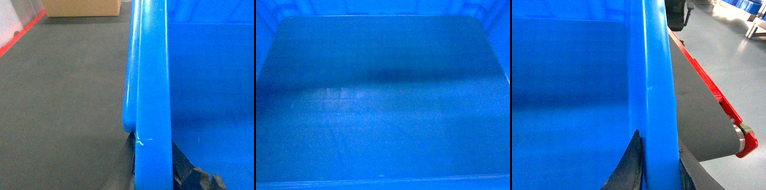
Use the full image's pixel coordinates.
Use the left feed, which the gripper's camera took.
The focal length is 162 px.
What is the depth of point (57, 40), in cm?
78.5
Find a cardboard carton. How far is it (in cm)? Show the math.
Pixel: (81, 8)
Opposite edges: (45, 8), (119, 8)
Span in the image = 119 - 45 = 74 px
Real span ~ 44.7 cm
Depth = focal length * real span / span in the image = 162 * 44.7 / 74 = 97.9 cm
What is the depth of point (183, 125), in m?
0.227
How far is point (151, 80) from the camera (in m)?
0.072
